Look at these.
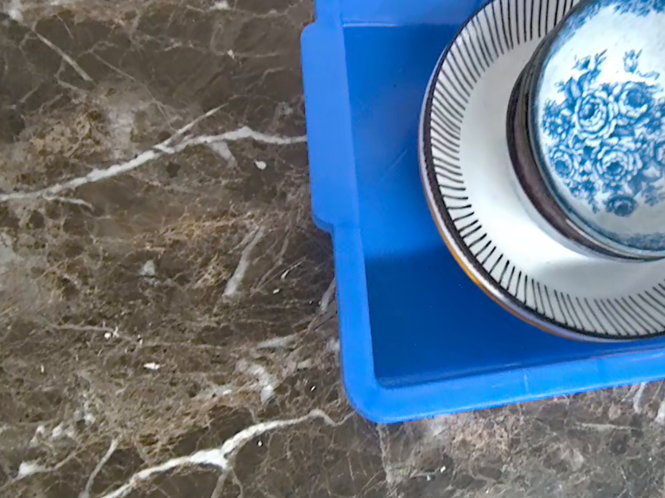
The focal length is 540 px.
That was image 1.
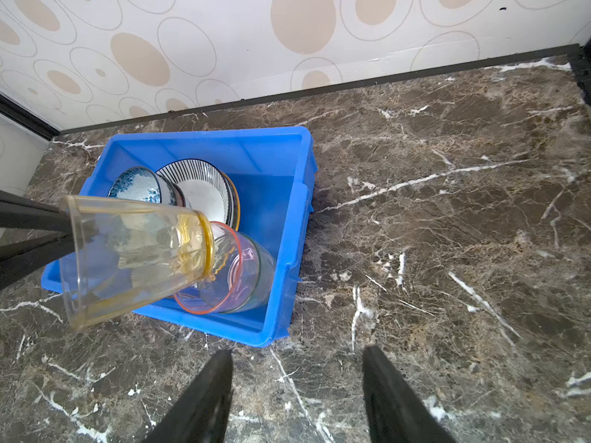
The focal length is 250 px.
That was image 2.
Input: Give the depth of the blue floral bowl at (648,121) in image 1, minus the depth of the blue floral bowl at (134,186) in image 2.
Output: -9.4 cm
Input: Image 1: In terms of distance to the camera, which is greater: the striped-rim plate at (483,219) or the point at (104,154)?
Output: the point at (104,154)
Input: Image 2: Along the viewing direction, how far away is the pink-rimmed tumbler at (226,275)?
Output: 22.3 cm
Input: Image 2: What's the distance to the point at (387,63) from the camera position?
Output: 43.5 cm
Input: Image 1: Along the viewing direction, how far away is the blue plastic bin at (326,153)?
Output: 23.3 cm
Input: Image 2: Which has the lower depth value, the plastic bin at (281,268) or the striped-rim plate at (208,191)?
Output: the plastic bin
